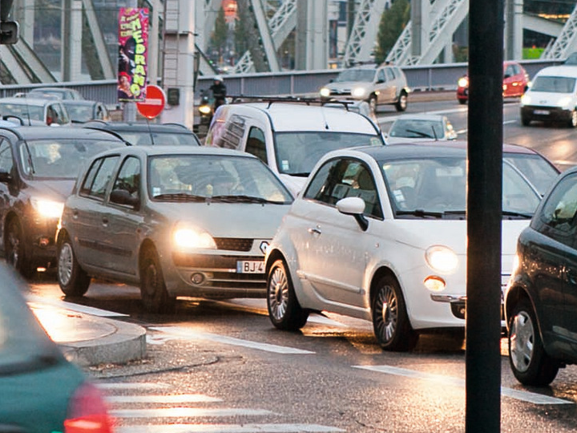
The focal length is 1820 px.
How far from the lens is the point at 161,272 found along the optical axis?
16700mm

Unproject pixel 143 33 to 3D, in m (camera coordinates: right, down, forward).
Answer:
(-2.85, -3.61, 35.67)

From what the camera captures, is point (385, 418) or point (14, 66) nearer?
point (385, 418)

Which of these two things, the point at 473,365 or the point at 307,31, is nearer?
the point at 473,365

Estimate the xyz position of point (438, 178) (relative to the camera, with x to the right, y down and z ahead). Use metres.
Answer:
(1.22, -0.31, 14.83)

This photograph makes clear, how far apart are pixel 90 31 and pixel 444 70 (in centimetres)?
1544

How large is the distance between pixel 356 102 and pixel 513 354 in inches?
500

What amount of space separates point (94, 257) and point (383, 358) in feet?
17.0

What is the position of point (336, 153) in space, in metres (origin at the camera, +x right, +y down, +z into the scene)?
(0.41, -0.54, 15.60)

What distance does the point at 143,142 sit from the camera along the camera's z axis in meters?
23.8

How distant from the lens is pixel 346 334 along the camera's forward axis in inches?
611

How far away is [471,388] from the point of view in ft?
23.8

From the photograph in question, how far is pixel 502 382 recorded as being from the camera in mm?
12861

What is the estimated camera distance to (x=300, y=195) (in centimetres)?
1597

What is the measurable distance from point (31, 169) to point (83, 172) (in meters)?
1.96

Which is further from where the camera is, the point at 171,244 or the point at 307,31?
the point at 307,31

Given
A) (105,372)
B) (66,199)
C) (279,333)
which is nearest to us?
(105,372)

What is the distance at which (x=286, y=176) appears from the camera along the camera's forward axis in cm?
2210

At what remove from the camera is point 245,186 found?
17681 millimetres

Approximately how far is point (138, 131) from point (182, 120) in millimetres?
11900

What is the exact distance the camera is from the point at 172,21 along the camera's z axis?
3633 centimetres

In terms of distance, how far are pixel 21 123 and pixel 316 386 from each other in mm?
15725

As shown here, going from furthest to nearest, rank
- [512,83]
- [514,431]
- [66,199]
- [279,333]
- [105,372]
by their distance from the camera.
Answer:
[512,83] → [66,199] → [279,333] → [105,372] → [514,431]
